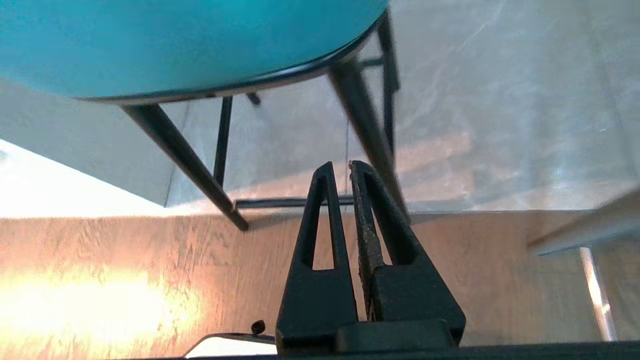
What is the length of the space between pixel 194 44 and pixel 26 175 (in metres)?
1.279

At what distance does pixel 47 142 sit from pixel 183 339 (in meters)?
0.519

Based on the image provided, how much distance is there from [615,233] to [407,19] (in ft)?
2.583

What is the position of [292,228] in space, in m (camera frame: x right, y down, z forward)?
(-0.074, 0.118, 0.809)

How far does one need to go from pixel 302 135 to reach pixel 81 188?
727 mm

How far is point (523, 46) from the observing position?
83.4 centimetres

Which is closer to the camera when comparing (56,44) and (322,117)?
(56,44)

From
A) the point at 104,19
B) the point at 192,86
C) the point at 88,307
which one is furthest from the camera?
the point at 88,307

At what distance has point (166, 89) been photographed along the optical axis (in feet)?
0.920

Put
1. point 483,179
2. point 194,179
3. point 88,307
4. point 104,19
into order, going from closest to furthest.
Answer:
point 104,19
point 194,179
point 483,179
point 88,307

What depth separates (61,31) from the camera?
209 millimetres

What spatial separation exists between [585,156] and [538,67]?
9.96 inches

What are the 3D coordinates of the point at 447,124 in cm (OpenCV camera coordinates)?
(31.4, -14.2, 81.0)

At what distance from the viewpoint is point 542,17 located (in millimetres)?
850

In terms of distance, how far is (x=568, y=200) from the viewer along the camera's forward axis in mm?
677

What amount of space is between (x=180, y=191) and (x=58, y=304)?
17.86 inches

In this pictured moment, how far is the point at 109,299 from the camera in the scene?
0.854m

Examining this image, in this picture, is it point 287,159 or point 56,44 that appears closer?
point 56,44

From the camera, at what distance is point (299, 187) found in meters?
0.844

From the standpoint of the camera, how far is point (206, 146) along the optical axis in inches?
37.78

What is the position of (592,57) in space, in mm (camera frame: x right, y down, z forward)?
(651, -298, 774)

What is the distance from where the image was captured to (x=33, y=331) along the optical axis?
2.871 feet

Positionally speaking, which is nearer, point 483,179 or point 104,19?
point 104,19
